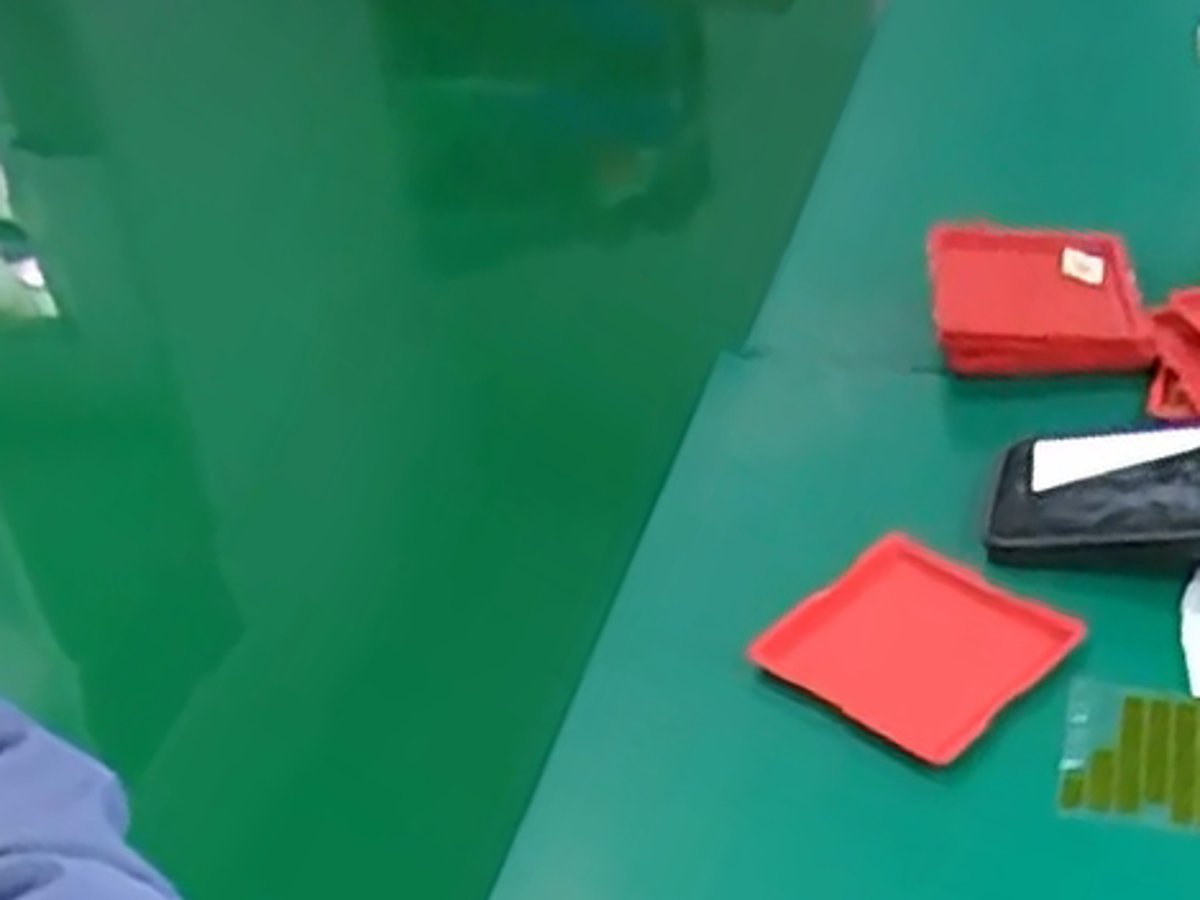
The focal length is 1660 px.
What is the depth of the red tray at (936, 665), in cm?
68.1
